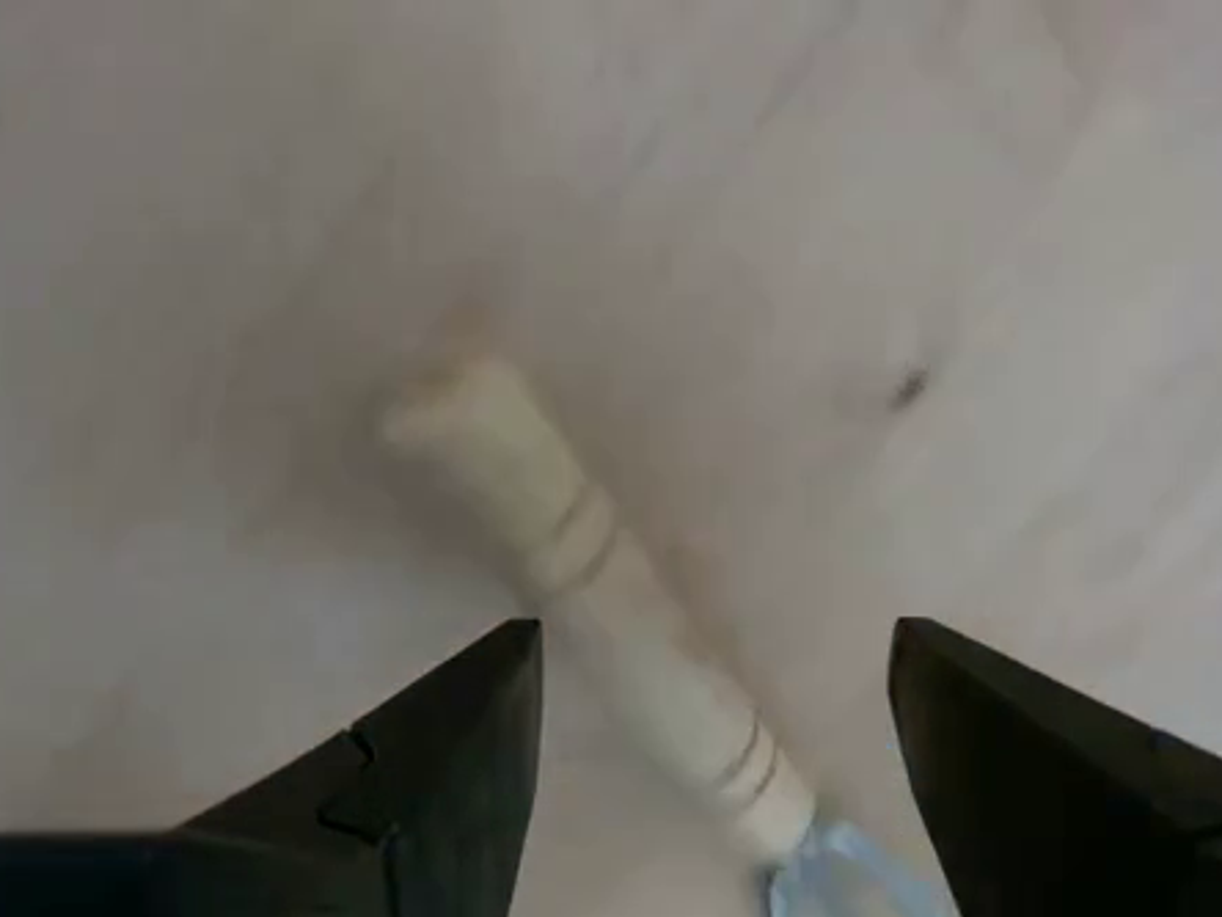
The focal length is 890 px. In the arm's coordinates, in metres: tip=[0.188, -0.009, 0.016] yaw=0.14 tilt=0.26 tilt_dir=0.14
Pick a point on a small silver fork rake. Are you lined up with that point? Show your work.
Small silver fork rake: pixel (609, 623)
Going straight down, the gripper lands at: (647, 557)
Gap right in the image ≈ -0.007 m
Gap up in the image ≈ -0.011 m
Image right, in the arm's axes = (cos(yaw), sin(yaw)) = (cos(0.14), sin(0.14)) = (0.990, 0.140)
Image up, in the arm's axes = (-sin(yaw), cos(yaw)) = (-0.140, 0.990)
Move = gap right · image right + gap up · image up = -0.007 · (0.990, 0.140) + (-0.011) · (-0.140, 0.990) = (-0.005, -0.012) m
Target = tip + move = (0.188, -0.009) + (-0.005, -0.012) = (0.183, -0.021) m
Distance to move = √((-0.005)² + (-0.012)²) = 0.013 m
Lined up (within 0.02 m)? 0.013 < 0.02, so yes
